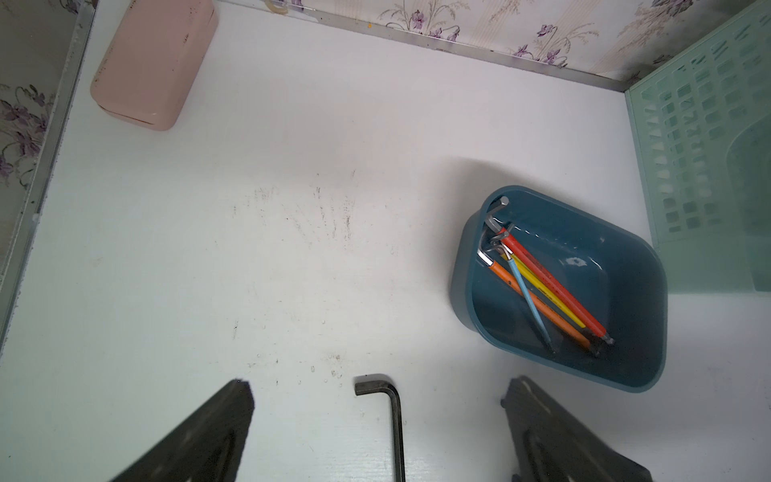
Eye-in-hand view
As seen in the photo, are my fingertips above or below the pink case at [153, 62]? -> The fingertips appear below the pink case at [153, 62] in the photo.
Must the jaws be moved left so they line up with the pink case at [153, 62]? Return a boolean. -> true
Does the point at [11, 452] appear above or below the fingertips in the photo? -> In the photo, the point at [11, 452] is below the fingertips.
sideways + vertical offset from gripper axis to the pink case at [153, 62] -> Shift 23.7 cm to the left and 11.3 cm up.
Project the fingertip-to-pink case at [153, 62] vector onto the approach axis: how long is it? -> That'd be 26.7 cm.
